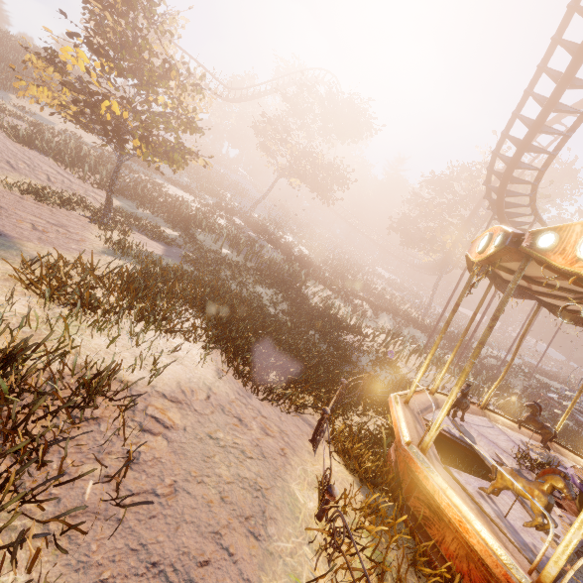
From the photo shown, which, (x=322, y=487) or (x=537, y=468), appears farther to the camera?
(x=537, y=468)

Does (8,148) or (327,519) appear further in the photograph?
(8,148)

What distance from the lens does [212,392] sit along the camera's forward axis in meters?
5.21

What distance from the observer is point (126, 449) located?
10.7 feet

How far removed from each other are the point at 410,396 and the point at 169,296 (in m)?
5.63

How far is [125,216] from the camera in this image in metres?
13.7

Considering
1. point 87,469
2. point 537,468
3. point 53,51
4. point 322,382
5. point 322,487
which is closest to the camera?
point 87,469

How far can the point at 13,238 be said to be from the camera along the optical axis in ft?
22.5

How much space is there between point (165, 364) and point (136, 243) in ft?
22.6

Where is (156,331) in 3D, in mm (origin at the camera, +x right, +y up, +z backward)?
(-2198, -655, -5177)

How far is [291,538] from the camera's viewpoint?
11.3ft

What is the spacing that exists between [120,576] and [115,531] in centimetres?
33

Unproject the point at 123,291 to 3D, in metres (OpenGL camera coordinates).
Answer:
(-3.27, -0.01, -6.22)

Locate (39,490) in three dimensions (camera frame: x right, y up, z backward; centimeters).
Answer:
(-200, -157, -252)

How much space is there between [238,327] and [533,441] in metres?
8.30

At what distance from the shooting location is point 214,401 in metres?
5.02

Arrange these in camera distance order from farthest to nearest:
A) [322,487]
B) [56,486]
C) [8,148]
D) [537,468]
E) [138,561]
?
[8,148], [537,468], [322,487], [56,486], [138,561]

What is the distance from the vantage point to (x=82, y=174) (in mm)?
16309

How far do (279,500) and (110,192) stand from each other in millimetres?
11880

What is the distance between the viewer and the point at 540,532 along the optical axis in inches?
171

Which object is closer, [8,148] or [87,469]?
[87,469]

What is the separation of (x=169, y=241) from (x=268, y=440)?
10.7 m

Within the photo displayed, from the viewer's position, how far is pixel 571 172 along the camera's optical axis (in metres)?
65.7
